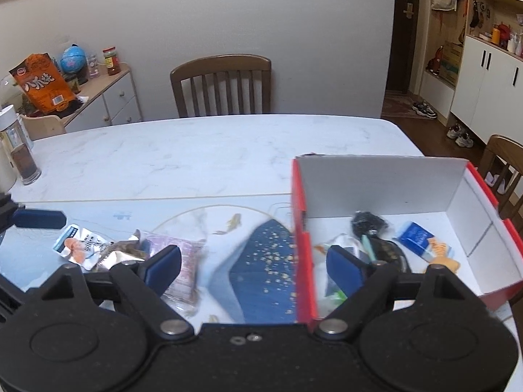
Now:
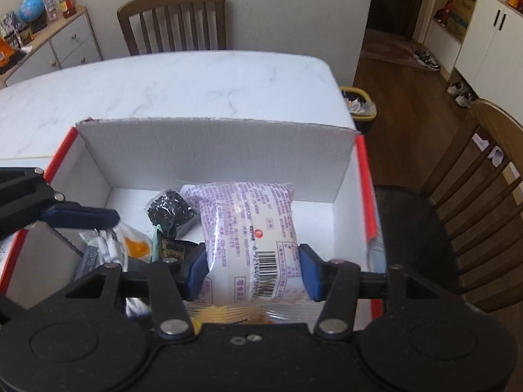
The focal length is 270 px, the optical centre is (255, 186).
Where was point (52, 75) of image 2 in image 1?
[136, 125]
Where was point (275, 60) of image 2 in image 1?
[360, 123]
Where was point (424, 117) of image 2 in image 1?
hidden
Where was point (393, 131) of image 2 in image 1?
hidden
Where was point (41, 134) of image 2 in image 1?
[162, 177]
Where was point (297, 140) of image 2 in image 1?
[441, 169]
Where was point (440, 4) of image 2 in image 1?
[431, 54]
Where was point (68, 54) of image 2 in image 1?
[117, 112]
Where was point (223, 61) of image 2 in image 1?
[322, 123]
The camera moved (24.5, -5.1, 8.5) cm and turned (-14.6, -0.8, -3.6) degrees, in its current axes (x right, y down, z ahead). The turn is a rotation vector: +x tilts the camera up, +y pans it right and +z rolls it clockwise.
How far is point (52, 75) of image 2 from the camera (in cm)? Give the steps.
Match in image 1: (136, 125)
Lens distortion: too large to triangulate
Depth by eye ≈ 52.3 cm
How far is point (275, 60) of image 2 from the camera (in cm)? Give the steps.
Match in image 1: (360, 123)
Lens distortion: too large to triangulate
Depth by eye ≈ 47.8 cm
